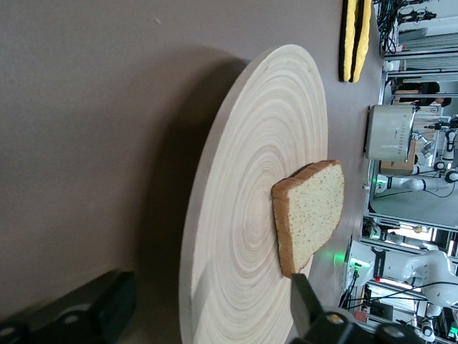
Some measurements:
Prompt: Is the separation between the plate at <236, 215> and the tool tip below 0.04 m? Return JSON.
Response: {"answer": false}

